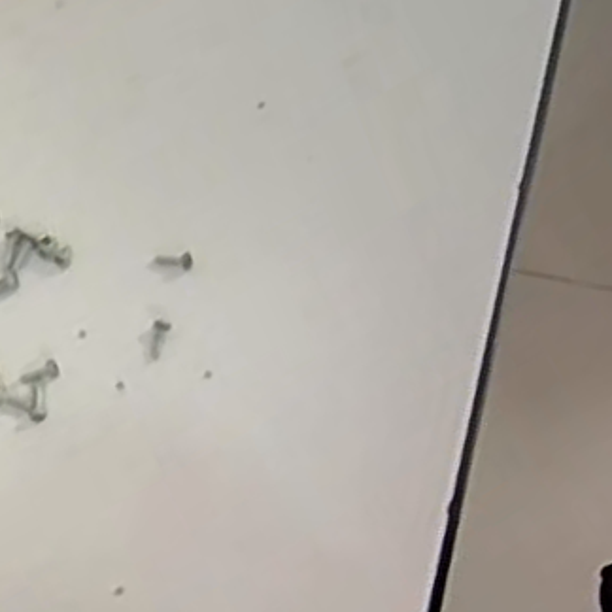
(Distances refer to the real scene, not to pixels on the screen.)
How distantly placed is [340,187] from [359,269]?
29 mm

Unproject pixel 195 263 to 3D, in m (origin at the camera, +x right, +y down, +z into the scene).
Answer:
(-0.035, -0.013, 0.380)

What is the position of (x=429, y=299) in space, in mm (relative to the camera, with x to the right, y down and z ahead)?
(38, -2, 371)

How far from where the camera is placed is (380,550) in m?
0.341

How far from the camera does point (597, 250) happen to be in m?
1.272

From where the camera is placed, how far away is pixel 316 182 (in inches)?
15.51

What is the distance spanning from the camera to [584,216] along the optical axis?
1267 millimetres

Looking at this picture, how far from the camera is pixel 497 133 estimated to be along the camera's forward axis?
0.394 metres

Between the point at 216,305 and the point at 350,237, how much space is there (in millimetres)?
49

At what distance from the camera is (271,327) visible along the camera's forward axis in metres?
0.374

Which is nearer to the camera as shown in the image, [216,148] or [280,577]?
[280,577]

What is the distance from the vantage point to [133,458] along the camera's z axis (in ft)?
1.174

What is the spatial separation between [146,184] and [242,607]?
5.50 inches

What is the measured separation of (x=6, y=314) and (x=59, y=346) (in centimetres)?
2.1

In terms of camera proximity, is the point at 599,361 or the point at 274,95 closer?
the point at 274,95

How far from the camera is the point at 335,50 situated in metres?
0.413

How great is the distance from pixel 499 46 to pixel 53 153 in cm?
15.3

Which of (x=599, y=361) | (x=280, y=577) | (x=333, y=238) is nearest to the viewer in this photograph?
(x=280, y=577)

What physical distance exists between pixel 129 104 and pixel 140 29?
31 mm

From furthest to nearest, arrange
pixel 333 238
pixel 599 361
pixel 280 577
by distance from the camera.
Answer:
pixel 599 361 > pixel 333 238 > pixel 280 577

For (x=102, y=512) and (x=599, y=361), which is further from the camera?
(x=599, y=361)

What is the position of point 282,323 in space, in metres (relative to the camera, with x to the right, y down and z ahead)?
(-0.007, 0.006, 0.375)

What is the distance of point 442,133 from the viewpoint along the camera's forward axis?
39.9 cm
